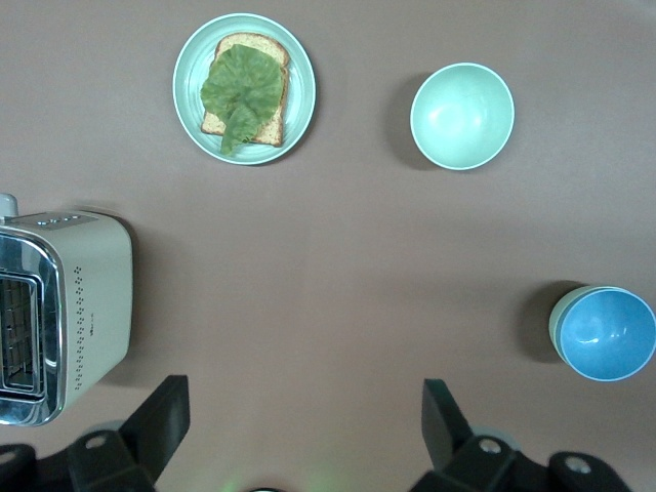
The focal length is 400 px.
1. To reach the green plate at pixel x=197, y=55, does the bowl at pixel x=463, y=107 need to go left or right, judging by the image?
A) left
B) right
A
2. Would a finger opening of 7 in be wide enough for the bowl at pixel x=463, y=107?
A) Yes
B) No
A
